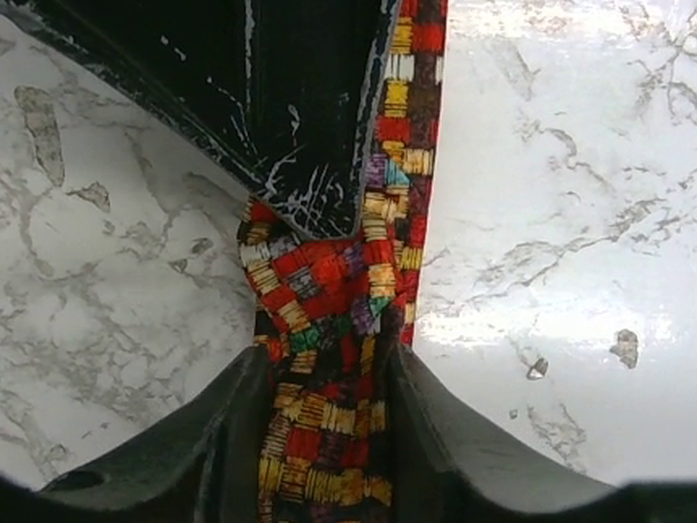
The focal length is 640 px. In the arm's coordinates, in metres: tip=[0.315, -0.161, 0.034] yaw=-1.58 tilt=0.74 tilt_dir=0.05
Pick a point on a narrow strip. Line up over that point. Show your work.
Narrow strip: pixel (319, 489)
Where the gripper would land: (327, 355)
Offset right in the picture ~ -0.001 m
Offset up in the picture ~ -0.028 m
Picture right, in the arm's axes = (cos(yaw), sin(yaw)) = (cos(-1.58), sin(-1.58)) = (-0.009, -1.000)
Picture up, in the arm's axes = (-sin(yaw), cos(yaw)) = (1.000, -0.009)
Move = offset right * picture right + offset up * picture up = -0.001 * (-0.009, -1.000) + (-0.028) * (1.000, -0.009) = (-0.028, 0.001) m
Goal = tip + move = (0.315, -0.161) + (-0.028, 0.001) = (0.287, -0.160) m
Distance to move = sqrt((-0.028)**2 + 0.001**2) = 0.028 m
Lined up before the move (within 0.02 m)? 0.028 >= 0.02, so no
